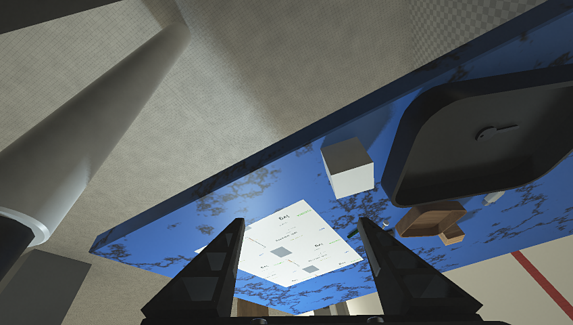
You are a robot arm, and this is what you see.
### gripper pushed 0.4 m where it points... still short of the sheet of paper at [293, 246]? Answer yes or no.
no

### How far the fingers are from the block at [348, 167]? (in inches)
4.3

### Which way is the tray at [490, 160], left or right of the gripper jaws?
right

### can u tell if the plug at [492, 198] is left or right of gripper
right

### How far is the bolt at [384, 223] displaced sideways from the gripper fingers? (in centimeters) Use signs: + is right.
16.4

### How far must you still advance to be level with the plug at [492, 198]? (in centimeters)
18.1

